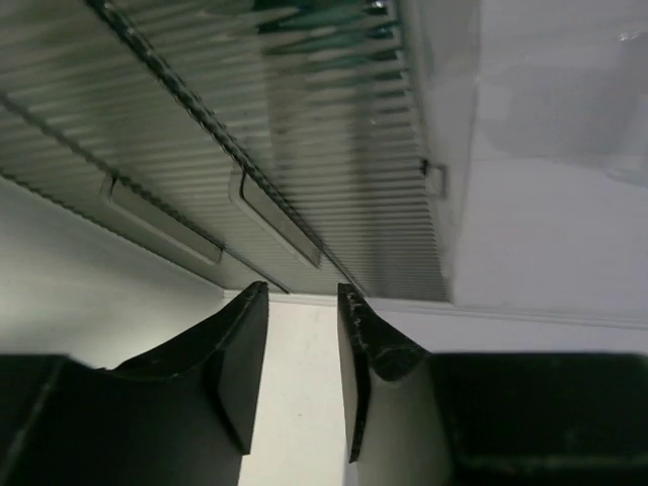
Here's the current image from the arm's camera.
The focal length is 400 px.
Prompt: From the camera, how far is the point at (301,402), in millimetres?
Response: ~426 millimetres.

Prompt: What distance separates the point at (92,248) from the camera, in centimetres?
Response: ~18.9 centimetres.

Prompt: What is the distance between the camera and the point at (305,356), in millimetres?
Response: ~435 millimetres.

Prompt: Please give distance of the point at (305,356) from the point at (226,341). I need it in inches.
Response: ~14.2 inches.

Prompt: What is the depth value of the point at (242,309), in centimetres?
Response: ~11.1 centimetres.

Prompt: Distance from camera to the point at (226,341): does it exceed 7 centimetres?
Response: Yep.

